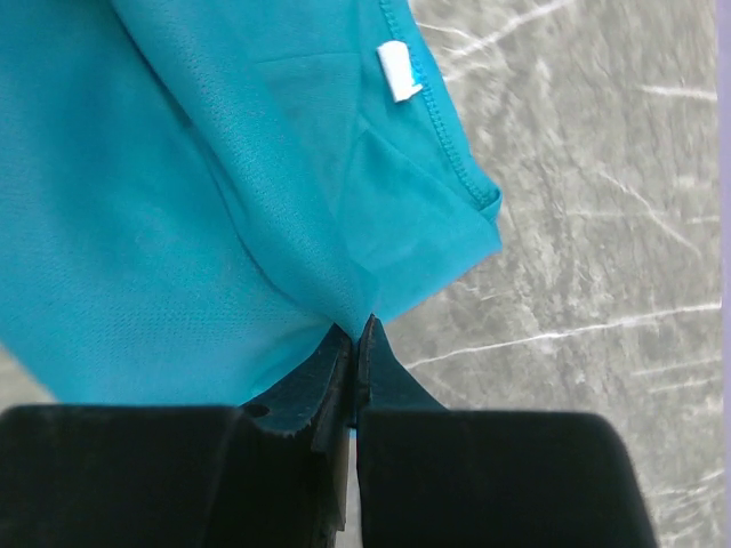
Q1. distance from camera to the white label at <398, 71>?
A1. ~206 mm

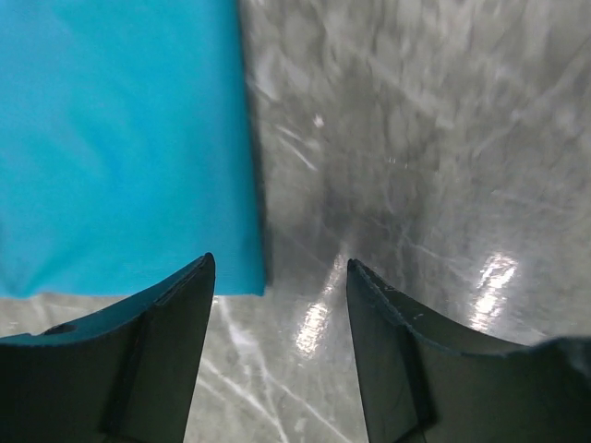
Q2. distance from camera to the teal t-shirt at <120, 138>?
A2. ~203 mm

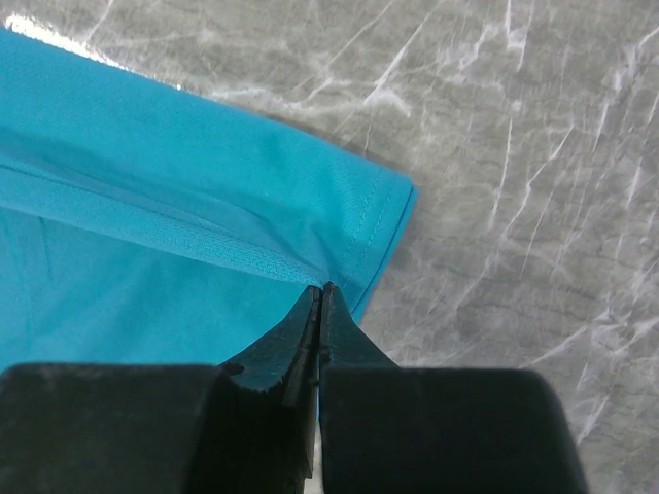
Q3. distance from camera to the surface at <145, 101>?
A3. ~189 mm

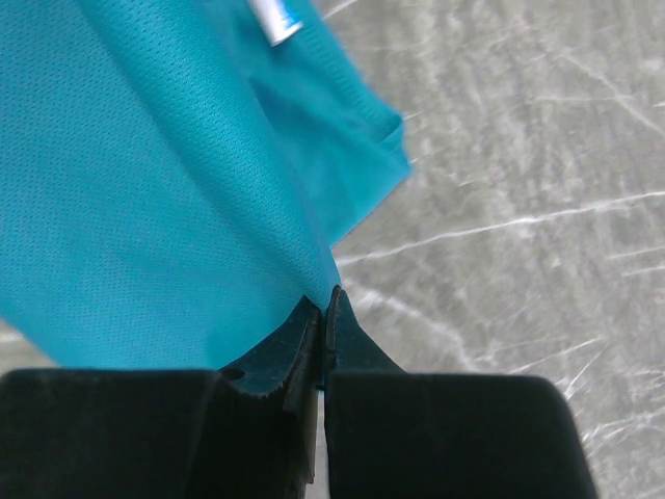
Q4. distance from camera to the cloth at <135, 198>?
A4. ~155 mm

